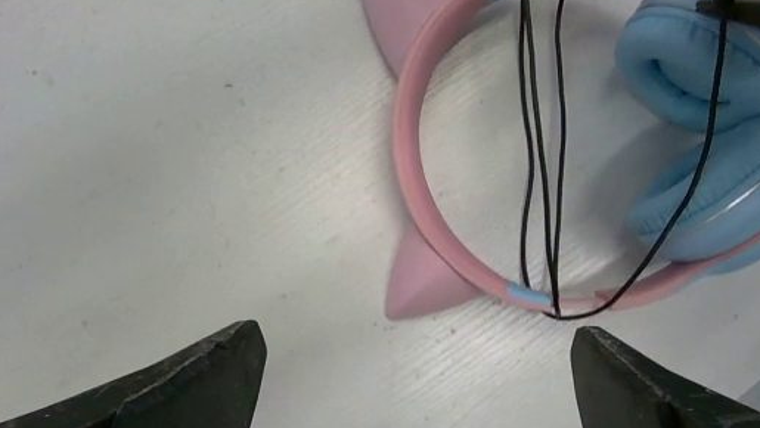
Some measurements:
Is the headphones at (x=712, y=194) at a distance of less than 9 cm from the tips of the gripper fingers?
No.
